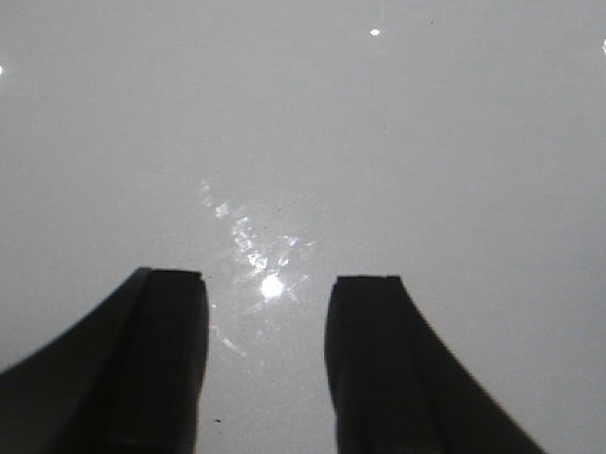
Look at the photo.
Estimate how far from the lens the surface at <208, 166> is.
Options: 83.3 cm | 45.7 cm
45.7 cm
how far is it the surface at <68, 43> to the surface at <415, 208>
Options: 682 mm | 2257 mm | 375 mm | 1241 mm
375 mm
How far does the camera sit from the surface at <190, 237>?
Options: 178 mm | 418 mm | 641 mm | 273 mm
418 mm
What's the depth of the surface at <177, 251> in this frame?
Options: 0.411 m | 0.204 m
0.411 m
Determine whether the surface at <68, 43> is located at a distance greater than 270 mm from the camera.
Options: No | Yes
Yes
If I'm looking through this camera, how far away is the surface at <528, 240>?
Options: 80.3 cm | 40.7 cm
40.7 cm
